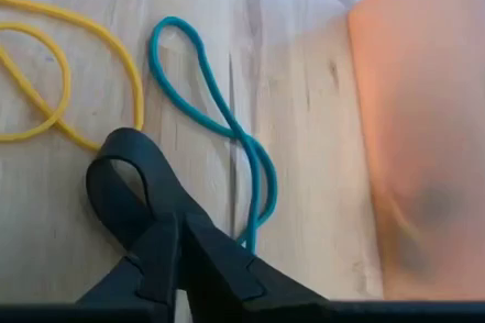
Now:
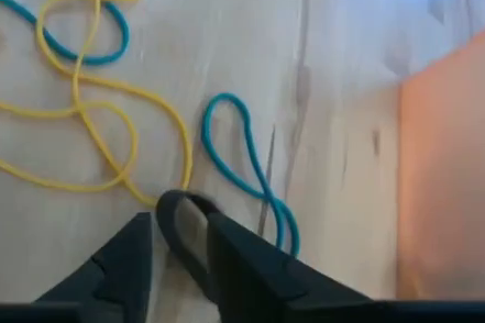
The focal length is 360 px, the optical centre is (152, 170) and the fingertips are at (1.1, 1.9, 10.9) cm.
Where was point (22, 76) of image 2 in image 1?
out of view
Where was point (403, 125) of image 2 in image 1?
[356, 56]
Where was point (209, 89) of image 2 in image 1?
[151, 13]
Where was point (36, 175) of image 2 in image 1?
out of view
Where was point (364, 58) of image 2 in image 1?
out of view
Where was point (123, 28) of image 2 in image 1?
out of view
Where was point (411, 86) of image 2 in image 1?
[359, 13]
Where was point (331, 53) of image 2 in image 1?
out of view
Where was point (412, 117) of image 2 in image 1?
[363, 47]
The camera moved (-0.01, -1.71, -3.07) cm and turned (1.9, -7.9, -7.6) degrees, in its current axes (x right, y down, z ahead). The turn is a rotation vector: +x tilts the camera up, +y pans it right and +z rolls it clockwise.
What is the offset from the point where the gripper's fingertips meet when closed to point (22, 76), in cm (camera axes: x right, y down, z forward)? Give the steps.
Same point in image 1: out of view, so can't triangulate
Estimated depth ≈ 13.5 cm
Right of the camera = (x − centre x) × depth ÷ focal length = (22 − 152) × 13.5 ÷ 360 = -4.9 cm
Down from the camera = (y − centre y) × depth ÷ focal length = (76 − 170) × 13.5 ÷ 360 = -3.5 cm
Offset = (right, down, depth) − fingertips = (-4.9, -3.5, 13.5) − (1.1, 1.9, 10.9) = (-6.0, -5.4, 2.6) cm
Between the fingers? no
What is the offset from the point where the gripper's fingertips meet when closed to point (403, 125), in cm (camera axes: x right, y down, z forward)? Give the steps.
Same point in image 1: (356, 56)
Lens distortion: small
Without the rotation = (356, 56) rotated by (-1.9, 7.9, 7.6) degrees = (439, 92)
Parallax in x = 439 − 403 = 36 px
Pixels from centre = 439 − 152 = 287 px
Depth = (focal length × move right − pixels from centre × move ahead) ÷ parallax = (360 × (-0.01) − 287 × (-3.07)) ÷ 36 = (-3.6 − (-881.09)) ÷ 36 = 877.49 ÷ 36 = 24.4 cm
Right of the camera ≈ 17.2 cm
Down from the camera ≈ -3.1 cm
Offset = (right, down, depth) − fingertips = (17.2, -3.1, 24.4) − (1.1, 1.9, 10.9) = (16.1, -5.0, 13.5) cm
Between the fingers? no
